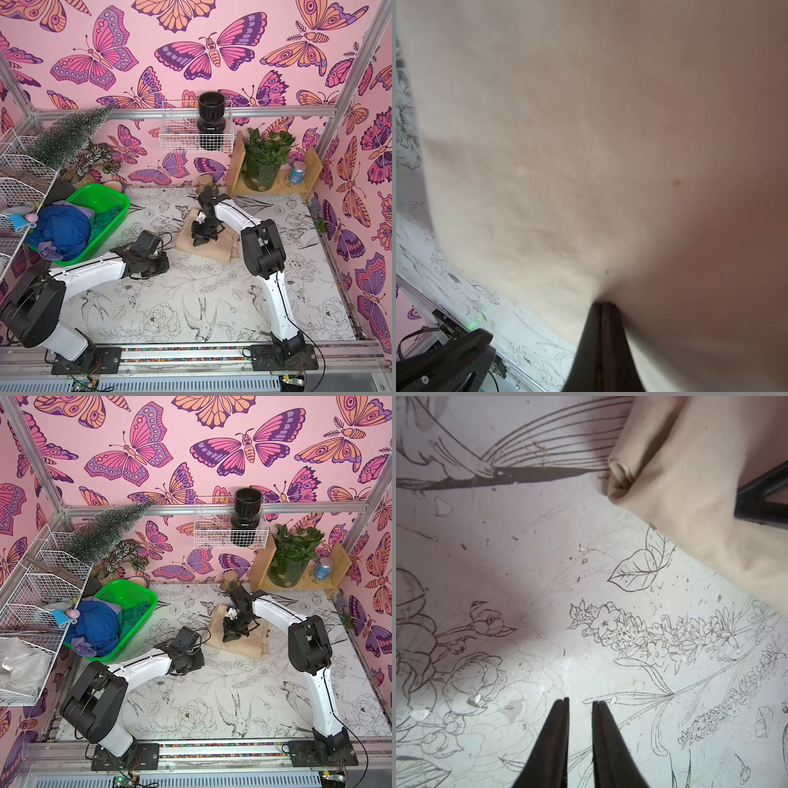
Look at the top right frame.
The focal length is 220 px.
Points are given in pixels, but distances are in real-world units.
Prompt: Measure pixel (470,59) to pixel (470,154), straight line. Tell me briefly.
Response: Best guess: 26 millimetres.

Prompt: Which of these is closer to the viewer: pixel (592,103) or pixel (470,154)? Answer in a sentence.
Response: Pixel (592,103) is nearer the lens.

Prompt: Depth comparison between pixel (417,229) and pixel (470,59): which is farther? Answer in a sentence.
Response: Pixel (417,229) sits farther back.

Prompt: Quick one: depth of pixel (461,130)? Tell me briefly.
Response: Approximately 71 millimetres.

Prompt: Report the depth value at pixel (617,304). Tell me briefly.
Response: Somewhere near 94 millimetres.

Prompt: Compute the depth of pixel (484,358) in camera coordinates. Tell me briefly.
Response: Depth: 166 millimetres.

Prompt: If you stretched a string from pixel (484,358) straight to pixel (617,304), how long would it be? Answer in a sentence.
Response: I get 133 millimetres.

